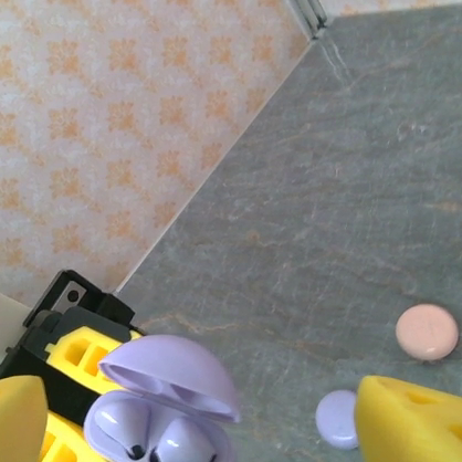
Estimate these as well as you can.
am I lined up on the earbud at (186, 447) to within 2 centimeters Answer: No.
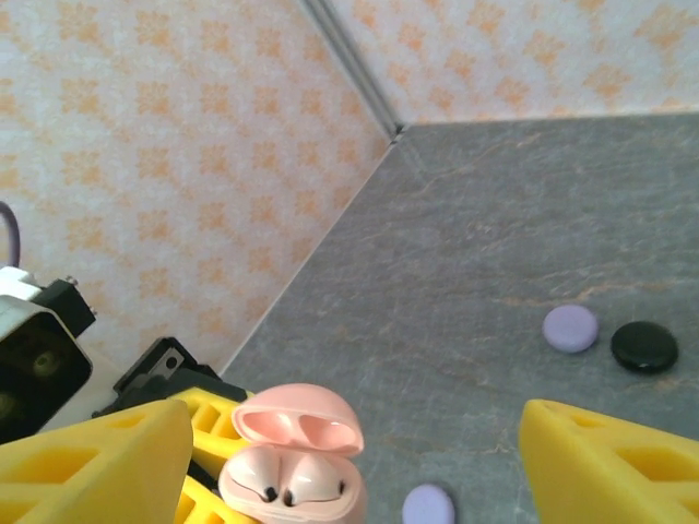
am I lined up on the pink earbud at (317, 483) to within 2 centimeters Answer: No.
